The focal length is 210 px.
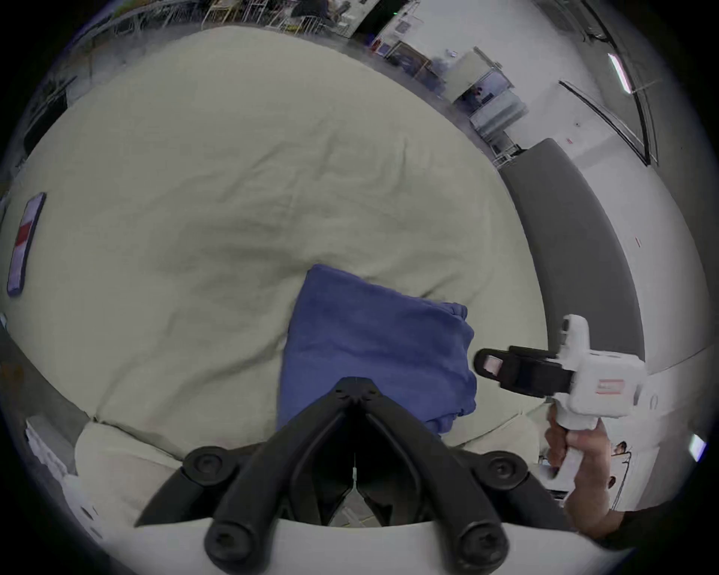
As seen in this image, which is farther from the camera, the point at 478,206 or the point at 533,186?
the point at 533,186

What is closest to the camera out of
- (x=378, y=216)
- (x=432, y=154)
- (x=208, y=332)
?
(x=208, y=332)

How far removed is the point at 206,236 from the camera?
18.9 centimetres

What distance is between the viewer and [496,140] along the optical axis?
4.692 meters

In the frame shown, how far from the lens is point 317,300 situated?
0.232 meters

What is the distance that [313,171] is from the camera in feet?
0.948

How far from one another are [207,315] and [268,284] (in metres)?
0.072

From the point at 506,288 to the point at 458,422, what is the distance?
1.388 ft

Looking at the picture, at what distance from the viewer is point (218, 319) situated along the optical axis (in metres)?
0.176

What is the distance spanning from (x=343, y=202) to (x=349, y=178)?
0.192ft

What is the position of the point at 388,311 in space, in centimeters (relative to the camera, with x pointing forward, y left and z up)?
(25.7, -3.5, -2.8)

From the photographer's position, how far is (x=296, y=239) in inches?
9.67

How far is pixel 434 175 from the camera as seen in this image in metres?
0.489

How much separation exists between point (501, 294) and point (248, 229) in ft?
1.964

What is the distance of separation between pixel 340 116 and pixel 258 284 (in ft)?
1.386

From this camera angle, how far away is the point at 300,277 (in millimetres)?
236

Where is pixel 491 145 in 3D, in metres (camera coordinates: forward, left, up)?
(4.888, -4.184, 4.558)

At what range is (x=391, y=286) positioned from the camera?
0.979 ft

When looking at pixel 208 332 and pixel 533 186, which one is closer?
pixel 208 332

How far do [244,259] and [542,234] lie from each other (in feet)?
4.206

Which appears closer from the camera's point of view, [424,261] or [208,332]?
[208,332]

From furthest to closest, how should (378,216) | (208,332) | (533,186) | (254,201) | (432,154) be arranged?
1. (533,186)
2. (432,154)
3. (378,216)
4. (254,201)
5. (208,332)

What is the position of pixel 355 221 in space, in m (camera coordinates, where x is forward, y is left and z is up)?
(0.301, 0.006, 0.098)
